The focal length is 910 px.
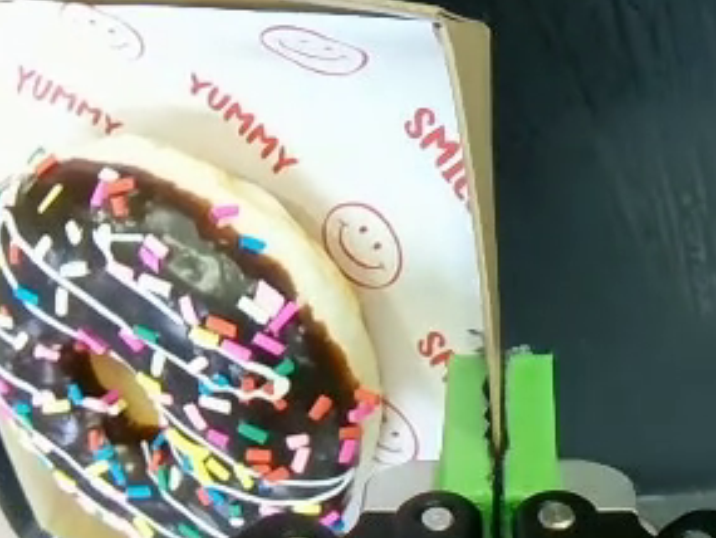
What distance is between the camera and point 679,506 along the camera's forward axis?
0.24 m

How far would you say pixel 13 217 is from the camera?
6.34 inches

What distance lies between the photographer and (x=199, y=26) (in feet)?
0.45

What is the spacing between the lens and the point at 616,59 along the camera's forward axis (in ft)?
0.58

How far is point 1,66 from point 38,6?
1.5 cm

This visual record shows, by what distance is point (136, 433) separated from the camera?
18.0 centimetres

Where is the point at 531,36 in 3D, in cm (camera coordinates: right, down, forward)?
(3.5, -4.7, 17.8)

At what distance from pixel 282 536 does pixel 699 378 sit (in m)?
0.15

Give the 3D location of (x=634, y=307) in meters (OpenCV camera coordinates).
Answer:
(0.065, 0.010, 0.210)

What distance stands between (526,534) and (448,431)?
0.03 metres

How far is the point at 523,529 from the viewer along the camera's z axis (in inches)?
4.01

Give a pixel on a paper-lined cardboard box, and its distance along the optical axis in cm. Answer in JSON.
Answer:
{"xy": [430, 131], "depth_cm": 13.6}

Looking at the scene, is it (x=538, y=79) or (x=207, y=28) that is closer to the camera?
(x=207, y=28)

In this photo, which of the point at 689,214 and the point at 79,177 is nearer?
the point at 79,177

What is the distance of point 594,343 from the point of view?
0.22 metres

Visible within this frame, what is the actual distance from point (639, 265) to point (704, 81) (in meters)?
0.05

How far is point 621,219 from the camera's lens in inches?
7.77

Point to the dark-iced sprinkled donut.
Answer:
(157, 345)
